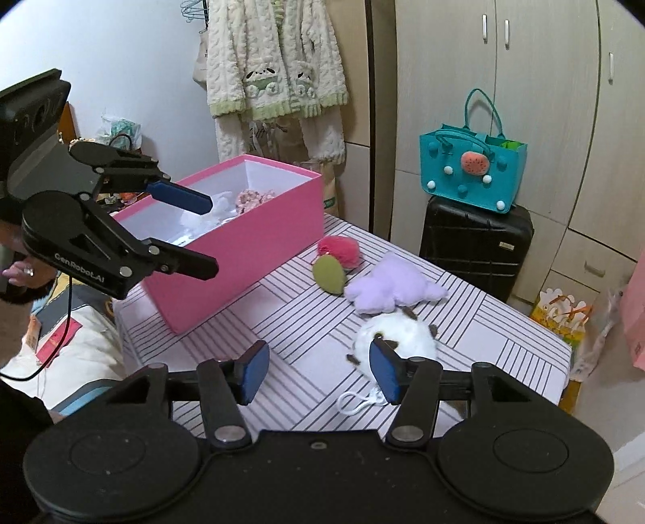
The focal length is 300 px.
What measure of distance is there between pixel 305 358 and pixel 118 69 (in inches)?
60.73

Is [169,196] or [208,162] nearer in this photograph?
[169,196]

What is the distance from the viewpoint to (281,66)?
0.868 meters

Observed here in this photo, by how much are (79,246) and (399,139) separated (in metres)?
1.106

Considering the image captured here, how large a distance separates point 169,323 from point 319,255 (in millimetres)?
220

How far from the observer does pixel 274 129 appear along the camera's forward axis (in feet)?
4.663

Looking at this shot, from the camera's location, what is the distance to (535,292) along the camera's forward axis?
3.196 ft

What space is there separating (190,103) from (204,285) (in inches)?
56.22

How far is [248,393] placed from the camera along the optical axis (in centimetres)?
10.1

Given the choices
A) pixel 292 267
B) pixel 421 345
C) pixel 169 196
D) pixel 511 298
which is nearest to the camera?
pixel 169 196

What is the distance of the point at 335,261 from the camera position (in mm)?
384

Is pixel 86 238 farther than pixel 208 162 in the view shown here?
No

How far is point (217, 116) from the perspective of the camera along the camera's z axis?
35.24 inches

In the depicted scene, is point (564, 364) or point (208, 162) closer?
point (564, 364)

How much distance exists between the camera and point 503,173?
0.677 meters

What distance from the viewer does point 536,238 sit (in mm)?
864

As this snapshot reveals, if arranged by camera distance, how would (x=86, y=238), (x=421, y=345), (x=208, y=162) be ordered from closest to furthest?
(x=86, y=238) < (x=421, y=345) < (x=208, y=162)

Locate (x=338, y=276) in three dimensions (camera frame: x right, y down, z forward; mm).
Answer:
(26, -4, 376)

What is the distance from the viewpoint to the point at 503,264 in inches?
31.14

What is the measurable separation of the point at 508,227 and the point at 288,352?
0.753 metres

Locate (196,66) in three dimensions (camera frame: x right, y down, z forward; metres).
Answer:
(-0.622, -1.090, 1.159)

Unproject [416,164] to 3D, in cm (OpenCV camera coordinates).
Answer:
(37.0, -43.2, 102.6)

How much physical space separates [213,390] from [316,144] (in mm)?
1341
